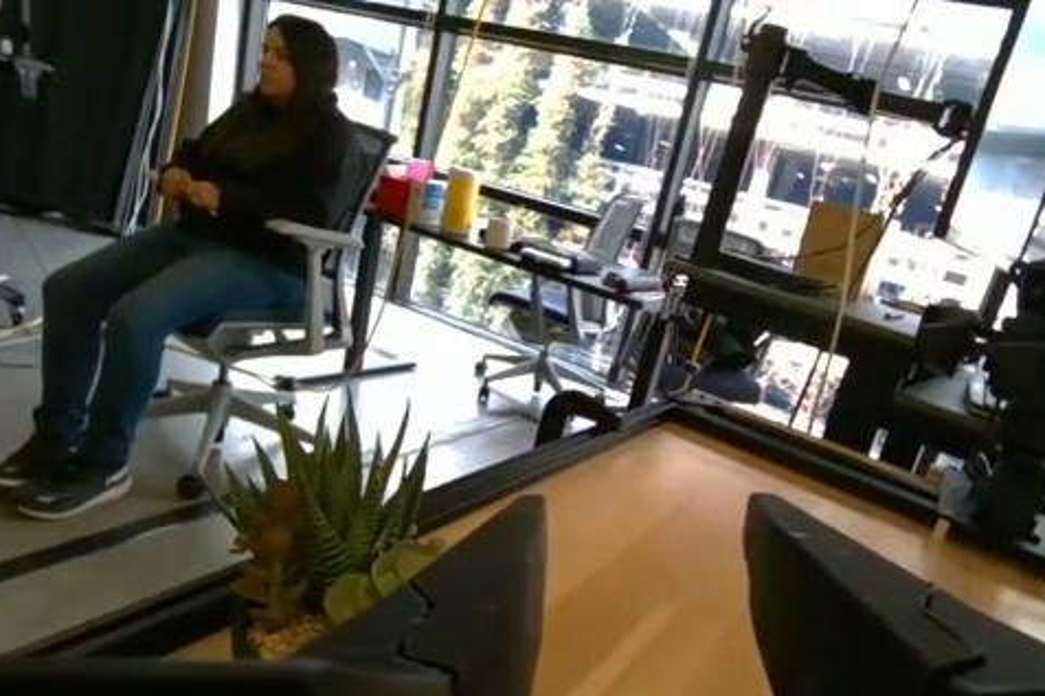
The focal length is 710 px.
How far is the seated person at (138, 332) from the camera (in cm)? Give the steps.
True span ≈ 132.5 cm
Opposite edges: (3, 486), (338, 106)
Apparent span = √((338 - 3)² + (486 - 106)²) = 507 px
Depth = focal length · true span / apparent span = 710 · 132.5 / 507 = 185.6 cm
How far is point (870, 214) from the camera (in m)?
1.17
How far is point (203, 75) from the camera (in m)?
3.83
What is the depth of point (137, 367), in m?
1.81
